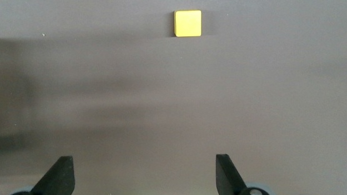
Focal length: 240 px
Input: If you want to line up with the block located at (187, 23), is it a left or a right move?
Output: right
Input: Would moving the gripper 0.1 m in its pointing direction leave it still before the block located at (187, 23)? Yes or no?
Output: Yes.
